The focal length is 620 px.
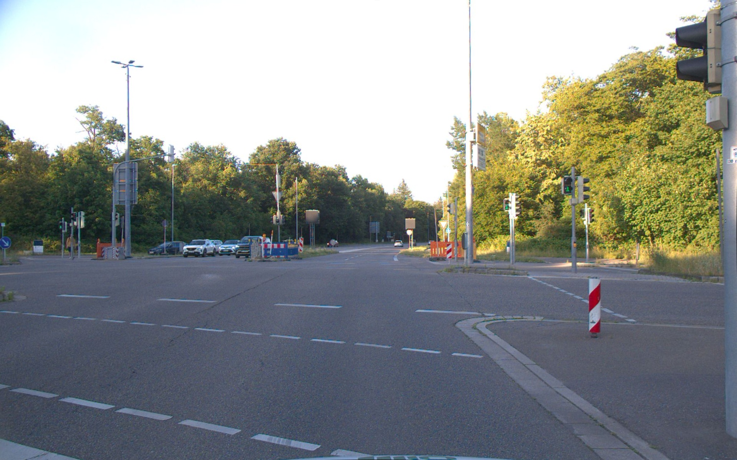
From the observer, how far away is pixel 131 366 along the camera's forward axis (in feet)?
23.0

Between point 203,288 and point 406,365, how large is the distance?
10720 mm

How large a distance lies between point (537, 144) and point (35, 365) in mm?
62137

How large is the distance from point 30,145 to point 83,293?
5918 centimetres

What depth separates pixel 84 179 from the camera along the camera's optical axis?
6320 cm

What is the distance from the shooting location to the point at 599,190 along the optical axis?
48061 mm

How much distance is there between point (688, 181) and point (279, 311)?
35.2 m

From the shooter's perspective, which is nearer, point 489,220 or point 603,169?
point 603,169

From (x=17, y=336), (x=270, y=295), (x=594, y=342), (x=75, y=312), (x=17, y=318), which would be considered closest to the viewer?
(x=594, y=342)

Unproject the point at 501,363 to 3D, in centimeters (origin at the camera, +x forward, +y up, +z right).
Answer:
(718, -152, 146)

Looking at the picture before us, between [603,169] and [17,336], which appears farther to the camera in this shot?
[603,169]

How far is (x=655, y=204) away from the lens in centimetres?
3970

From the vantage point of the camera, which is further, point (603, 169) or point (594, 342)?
point (603, 169)

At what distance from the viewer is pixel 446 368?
696 cm

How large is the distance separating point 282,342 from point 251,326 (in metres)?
1.72

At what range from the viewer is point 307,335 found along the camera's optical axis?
9107mm

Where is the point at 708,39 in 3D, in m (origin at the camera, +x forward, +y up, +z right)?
(4.99, 1.43, 2.68)

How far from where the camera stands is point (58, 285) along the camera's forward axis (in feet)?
59.9

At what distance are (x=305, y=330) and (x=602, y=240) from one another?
40082mm

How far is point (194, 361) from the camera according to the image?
7.20 metres

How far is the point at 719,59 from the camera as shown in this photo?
4.94m

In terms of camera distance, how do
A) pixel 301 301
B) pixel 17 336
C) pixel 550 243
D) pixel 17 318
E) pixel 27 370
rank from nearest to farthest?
pixel 27 370
pixel 17 336
pixel 17 318
pixel 301 301
pixel 550 243

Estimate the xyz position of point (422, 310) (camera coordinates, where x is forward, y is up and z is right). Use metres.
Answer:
(11.81, -1.53, 0.91)
